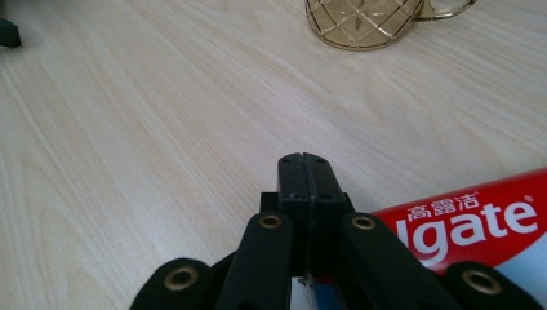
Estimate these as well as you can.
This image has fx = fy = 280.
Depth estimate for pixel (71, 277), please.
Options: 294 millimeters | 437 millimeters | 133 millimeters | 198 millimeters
133 millimeters
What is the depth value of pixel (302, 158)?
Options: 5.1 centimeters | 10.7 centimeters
10.7 centimeters
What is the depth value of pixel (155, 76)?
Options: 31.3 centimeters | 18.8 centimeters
18.8 centimeters
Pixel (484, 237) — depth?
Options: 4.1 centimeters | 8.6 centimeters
8.6 centimeters
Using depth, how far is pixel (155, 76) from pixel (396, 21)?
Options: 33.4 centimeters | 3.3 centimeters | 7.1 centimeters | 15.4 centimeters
15.4 centimeters
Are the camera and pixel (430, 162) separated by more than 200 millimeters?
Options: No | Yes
No
